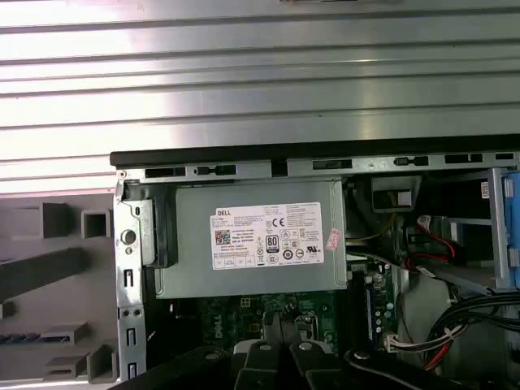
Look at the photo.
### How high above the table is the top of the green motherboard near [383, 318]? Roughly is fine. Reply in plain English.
Its top is 26 mm up.

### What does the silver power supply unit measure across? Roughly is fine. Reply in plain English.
About 106 mm.

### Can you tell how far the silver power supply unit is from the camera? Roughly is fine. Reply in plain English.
It's roughly 224 mm from the lens.

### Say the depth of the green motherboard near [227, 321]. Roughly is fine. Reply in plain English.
I'd say 361 mm.

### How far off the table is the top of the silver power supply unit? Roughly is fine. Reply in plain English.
Its top is 156 mm up.

